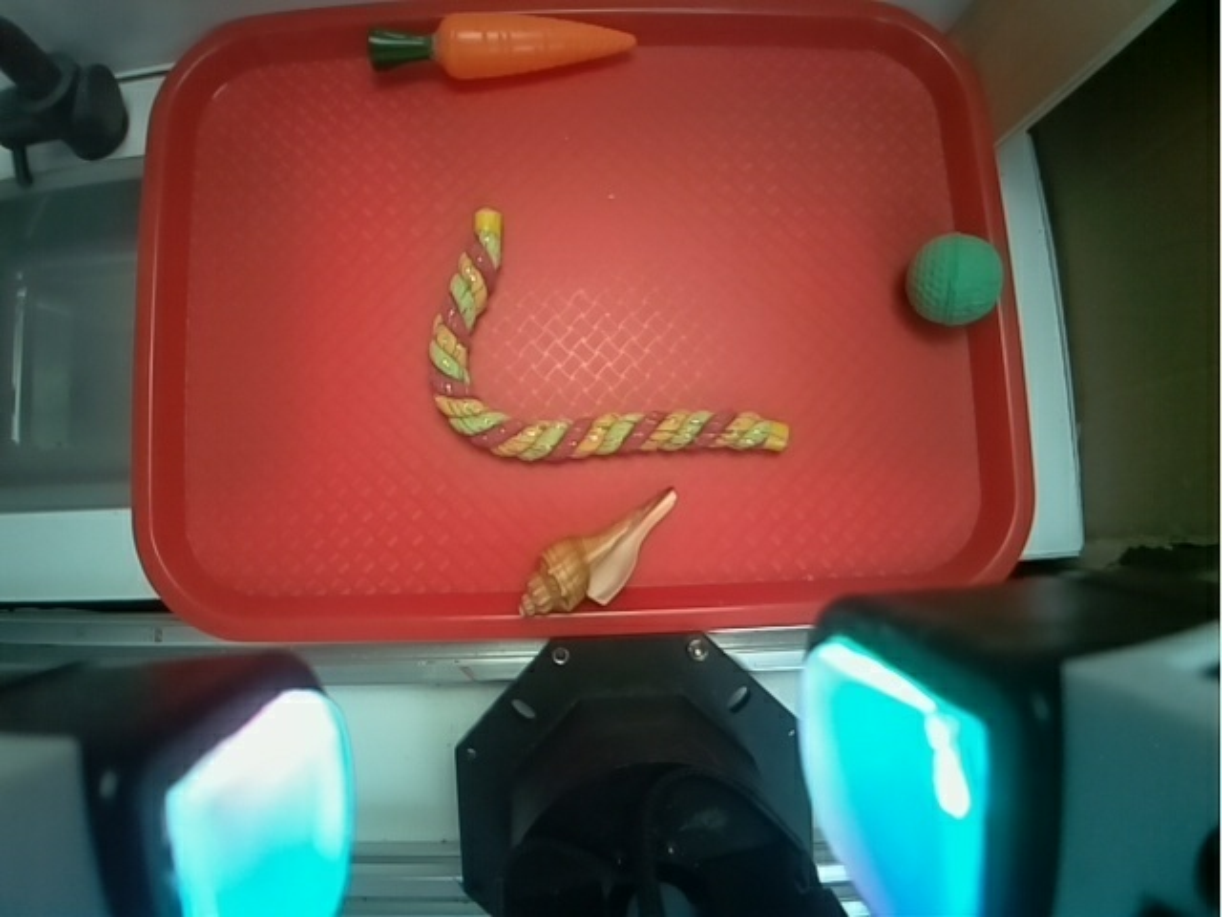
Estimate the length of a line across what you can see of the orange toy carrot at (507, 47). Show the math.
Real size ≈ 13.4 cm
Edges: (369, 47), (632, 47)
Size in the image = 632 - 369 = 263 px
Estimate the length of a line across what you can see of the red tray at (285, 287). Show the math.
Real size ≈ 42.5 cm
Edges: (138, 325), (1013, 310)
Size in the image = sqrt((1013 - 138)^2 + (325 - 310)^2) = 875 px
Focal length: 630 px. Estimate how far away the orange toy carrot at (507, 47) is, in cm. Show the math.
Depth = focal length * real size / size in the image = 630 * 13.4 / 263 = 32.1 cm
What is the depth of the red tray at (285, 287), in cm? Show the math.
Depth = focal length * real size / size in the image = 630 * 42.5 / 875 = 30.6 cm
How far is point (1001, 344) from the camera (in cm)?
29.4
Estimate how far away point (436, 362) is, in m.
0.300
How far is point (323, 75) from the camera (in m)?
0.318
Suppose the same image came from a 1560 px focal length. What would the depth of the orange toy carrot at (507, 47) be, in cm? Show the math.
Depth = focal length * real size / size in the image = 1560 * 13.4 / 263 = 79.5 cm
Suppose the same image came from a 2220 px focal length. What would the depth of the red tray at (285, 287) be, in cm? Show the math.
Depth = focal length * real size / size in the image = 2220 * 42.5 / 875 = 107.8 cm
